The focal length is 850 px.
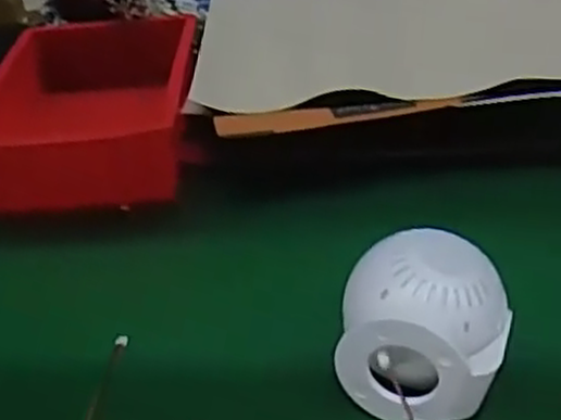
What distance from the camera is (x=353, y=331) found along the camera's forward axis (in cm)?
54.4

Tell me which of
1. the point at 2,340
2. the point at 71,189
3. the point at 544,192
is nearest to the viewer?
the point at 71,189

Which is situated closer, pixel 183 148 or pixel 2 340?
pixel 183 148

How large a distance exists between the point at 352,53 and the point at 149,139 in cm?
22.1

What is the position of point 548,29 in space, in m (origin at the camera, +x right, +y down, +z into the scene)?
(0.275, -0.185, 0.874)

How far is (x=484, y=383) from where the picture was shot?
0.543 m

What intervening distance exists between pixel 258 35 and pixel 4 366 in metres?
0.523

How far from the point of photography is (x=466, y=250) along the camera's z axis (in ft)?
1.881

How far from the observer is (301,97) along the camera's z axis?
777mm

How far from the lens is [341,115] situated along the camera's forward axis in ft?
2.589

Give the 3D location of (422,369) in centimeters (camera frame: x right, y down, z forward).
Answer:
(9.0, 10.1, 53.8)

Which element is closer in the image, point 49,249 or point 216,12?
point 216,12

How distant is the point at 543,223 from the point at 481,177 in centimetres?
8.0

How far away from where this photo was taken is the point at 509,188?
89.3 cm

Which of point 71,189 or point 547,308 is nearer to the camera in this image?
point 71,189

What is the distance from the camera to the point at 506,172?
2.921ft

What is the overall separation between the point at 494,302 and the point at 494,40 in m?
0.391

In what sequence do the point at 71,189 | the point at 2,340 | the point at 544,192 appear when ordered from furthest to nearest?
1. the point at 2,340
2. the point at 544,192
3. the point at 71,189

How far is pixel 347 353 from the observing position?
546mm

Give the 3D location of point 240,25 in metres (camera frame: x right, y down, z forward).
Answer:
(-0.043, -0.198, 0.910)

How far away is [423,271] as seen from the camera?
53.6cm

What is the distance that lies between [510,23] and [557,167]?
15.9cm

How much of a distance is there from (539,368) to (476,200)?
18.7 centimetres
